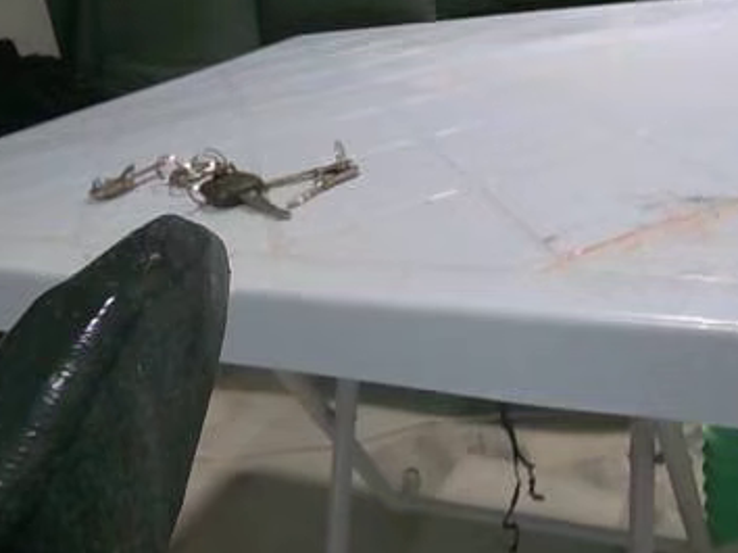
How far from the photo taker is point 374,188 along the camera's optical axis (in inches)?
18.55

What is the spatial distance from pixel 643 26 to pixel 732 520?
687 mm

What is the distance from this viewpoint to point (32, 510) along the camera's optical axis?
6.0 cm

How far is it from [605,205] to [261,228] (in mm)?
175

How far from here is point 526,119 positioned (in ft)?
1.818

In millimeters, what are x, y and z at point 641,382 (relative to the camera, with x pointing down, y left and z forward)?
(37, -96, 298)

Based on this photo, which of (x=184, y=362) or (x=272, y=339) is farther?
(x=272, y=339)

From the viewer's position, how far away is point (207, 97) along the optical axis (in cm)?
82.7

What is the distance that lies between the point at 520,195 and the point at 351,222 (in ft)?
0.284

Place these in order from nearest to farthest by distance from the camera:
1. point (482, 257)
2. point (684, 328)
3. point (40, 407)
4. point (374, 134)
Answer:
point (40, 407) < point (684, 328) < point (482, 257) < point (374, 134)

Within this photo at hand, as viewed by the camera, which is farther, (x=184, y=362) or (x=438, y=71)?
(x=438, y=71)

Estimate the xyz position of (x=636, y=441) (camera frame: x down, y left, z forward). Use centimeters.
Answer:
(15.3, -25.0, 79.1)

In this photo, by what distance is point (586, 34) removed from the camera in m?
0.806

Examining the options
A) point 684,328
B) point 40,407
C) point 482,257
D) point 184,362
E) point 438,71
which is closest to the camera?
point 40,407

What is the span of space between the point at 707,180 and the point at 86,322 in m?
0.376

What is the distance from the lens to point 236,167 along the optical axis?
55.7 centimetres

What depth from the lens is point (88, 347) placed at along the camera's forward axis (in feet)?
0.236

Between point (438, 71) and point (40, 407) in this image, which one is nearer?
point (40, 407)

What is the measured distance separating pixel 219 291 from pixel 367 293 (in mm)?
252

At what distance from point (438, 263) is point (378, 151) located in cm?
19.3

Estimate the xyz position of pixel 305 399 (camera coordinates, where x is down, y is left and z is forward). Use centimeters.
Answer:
(13.1, 6.7, 93.7)

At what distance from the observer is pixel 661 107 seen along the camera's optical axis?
53.0 cm

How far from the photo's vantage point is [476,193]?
0.440 meters
